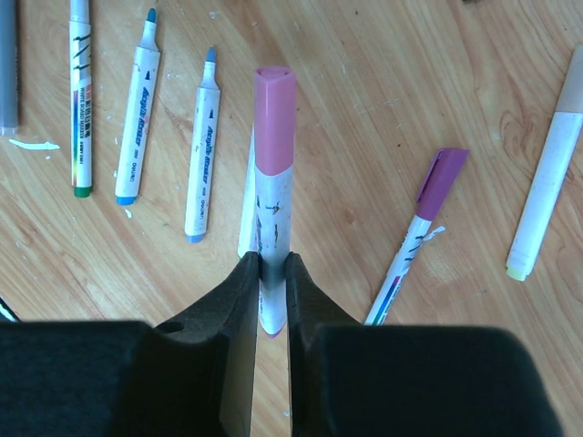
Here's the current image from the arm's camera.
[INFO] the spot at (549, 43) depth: 0.170 m
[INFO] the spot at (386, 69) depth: 0.183 m
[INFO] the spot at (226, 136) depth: 0.205 m
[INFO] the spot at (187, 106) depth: 0.202 m
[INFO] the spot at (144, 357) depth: 0.038 m
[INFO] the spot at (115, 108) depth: 0.208 m
